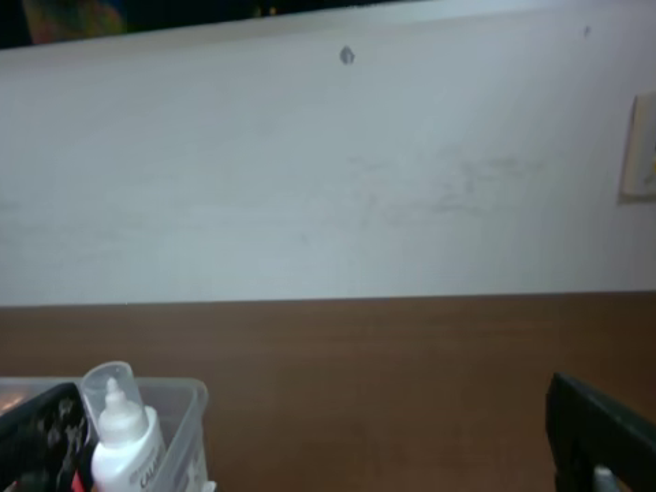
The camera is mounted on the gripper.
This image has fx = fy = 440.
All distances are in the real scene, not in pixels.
Prompt: What distance separates point (582, 432) from point (75, 89)?
Response: 69.1 cm

Prompt: Depth reading at point (75, 89)?
Response: 58.9 cm

Prompt: What depth would a depth sensor at the camera report for point (126, 103)?
Response: 59.2 cm

Prompt: What distance is there between point (123, 342) and point (182, 222)?
Response: 18.7 cm

Prompt: Give me the range from the camera to point (444, 187).
Response: 60.8 cm

Prompt: Please estimate how far point (444, 187) lies from point (126, 103).
Response: 45.1 cm

Prompt: Which of point (582, 432) and point (182, 222) is the camera farther from?
Response: point (182, 222)

Prompt: How far away from the viewer does point (123, 342) sit?
Response: 57.8 cm

